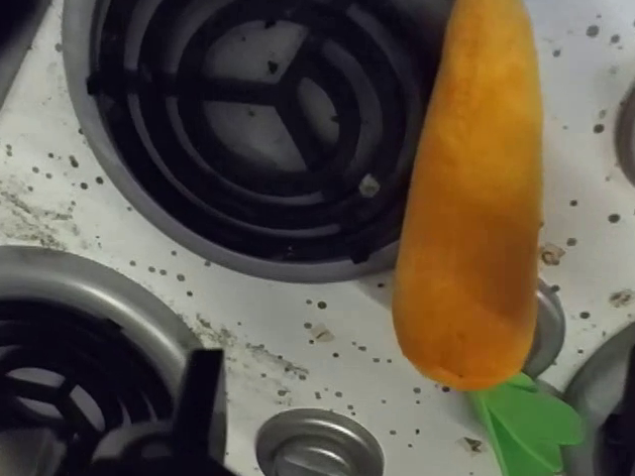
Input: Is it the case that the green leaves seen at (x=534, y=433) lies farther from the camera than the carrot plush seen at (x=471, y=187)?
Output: Yes.
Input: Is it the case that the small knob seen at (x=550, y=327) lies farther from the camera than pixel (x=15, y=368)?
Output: No.
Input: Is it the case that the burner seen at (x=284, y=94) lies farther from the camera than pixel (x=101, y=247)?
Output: No.
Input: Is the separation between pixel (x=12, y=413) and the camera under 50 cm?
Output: Yes.
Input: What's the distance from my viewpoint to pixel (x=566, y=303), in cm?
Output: 23.6 cm from the camera.
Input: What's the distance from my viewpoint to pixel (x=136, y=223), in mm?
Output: About 265 mm.
